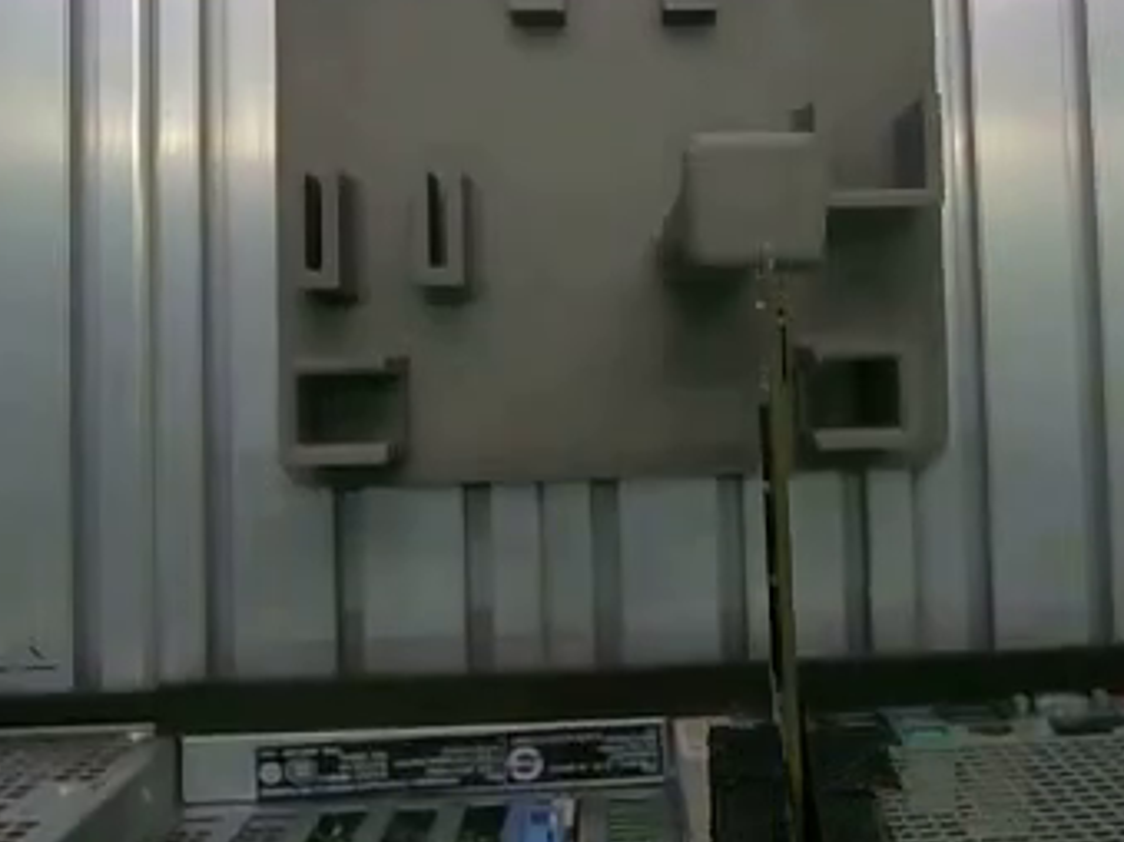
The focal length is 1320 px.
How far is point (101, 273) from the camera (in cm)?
40.6
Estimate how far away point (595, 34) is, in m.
0.414
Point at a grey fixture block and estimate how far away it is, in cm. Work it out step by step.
Pixel: (631, 87)
Opposite edges: (280, 141), (937, 132)
Apparent size = sqrt((937 - 280)^2 + (141 - 132)^2) = 657 px
Real size: about 20.1 cm
Distance = focal length * real size / apparent size = 1320 * 20.1 / 657 = 40.4 cm
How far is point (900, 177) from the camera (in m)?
0.408
